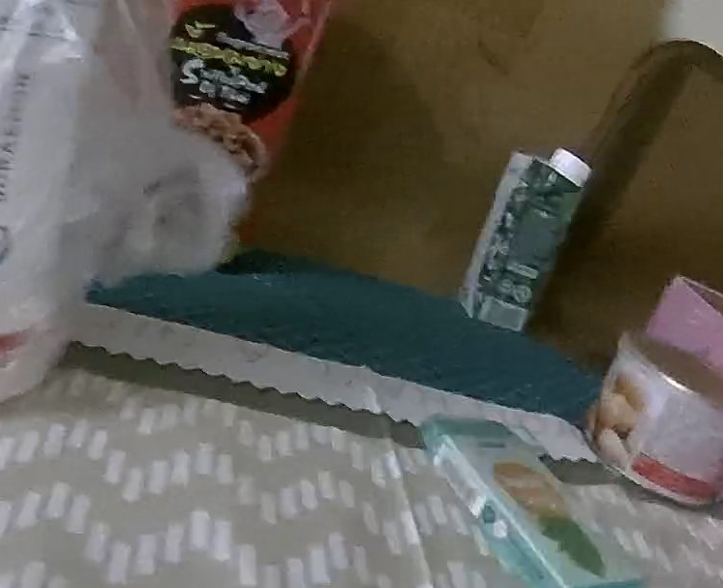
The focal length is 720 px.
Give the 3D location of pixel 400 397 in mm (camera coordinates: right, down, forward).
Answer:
(16, 43, 294)

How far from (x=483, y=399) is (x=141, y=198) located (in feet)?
0.58

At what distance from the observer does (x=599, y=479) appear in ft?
0.93

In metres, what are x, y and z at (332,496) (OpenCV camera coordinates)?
(-0.009, 0.060, 0.210)

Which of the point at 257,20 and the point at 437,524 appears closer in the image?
the point at 437,524

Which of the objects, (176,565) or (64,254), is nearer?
(176,565)

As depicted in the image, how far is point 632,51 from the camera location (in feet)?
1.56

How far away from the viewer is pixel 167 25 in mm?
196

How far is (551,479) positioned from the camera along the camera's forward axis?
245 millimetres

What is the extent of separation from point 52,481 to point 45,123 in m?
0.10

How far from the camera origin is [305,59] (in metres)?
0.35

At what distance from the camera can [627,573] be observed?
203 mm

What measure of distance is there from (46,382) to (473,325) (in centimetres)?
28.3

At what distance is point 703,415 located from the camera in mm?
283

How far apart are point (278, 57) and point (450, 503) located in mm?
230

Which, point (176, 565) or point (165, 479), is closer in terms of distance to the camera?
point (176, 565)

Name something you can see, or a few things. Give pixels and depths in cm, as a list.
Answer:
- patterned tablecloth [34,512]: 15.8 cm
- teal carton [532,527]: 21.3 cm

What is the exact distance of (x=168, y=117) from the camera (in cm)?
21.5
